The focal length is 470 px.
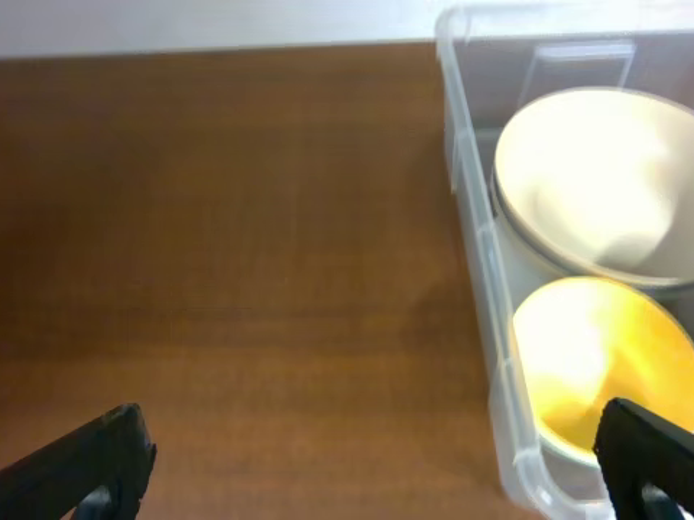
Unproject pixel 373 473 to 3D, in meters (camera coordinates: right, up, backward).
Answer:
(0.019, -0.150, -0.327)

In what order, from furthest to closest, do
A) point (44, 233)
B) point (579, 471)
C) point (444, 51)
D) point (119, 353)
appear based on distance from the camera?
point (44, 233) → point (119, 353) → point (444, 51) → point (579, 471)

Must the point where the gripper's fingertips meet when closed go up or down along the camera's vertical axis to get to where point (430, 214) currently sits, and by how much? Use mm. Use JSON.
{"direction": "up", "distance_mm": 78}

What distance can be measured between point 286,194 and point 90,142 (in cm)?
24.3

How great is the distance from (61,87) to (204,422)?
48.1 cm

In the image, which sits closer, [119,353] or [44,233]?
[119,353]

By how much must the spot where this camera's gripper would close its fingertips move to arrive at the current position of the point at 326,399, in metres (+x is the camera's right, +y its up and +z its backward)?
(-0.021, -0.072, -0.264)

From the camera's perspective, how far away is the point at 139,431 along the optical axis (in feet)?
0.312

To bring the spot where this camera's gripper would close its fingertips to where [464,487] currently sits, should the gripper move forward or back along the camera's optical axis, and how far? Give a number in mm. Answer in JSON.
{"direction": "forward", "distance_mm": 221}

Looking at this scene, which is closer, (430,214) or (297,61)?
(430,214)

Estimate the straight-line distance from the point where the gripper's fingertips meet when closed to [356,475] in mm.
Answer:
260

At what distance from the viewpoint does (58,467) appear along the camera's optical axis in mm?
72

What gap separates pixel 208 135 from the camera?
531mm

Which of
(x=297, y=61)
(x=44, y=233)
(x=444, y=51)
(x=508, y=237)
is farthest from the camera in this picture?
(x=297, y=61)

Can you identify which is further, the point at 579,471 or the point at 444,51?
the point at 444,51

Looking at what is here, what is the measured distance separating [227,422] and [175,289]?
13.2 centimetres

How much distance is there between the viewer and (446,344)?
374mm

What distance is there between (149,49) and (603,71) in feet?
1.796

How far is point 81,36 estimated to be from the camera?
2.025 ft

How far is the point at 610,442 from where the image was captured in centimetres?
8.8

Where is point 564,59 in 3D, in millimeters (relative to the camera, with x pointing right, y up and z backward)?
(203, 187, -423)

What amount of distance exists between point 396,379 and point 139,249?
0.269 metres

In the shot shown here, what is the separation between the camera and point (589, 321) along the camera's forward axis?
12.90 inches

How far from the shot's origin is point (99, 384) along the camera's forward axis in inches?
15.02

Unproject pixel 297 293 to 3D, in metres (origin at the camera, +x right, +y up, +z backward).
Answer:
(-0.042, -0.029, -0.411)

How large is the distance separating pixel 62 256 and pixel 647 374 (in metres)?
0.502

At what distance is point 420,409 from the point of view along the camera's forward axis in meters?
0.348
